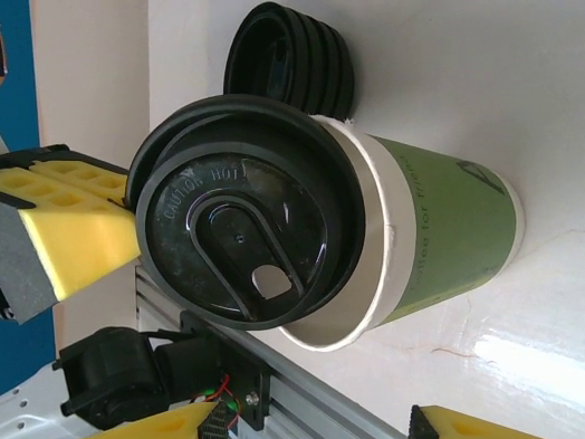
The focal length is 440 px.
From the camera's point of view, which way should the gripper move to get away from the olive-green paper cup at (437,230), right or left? Left
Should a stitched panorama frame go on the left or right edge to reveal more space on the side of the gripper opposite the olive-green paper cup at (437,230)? Left
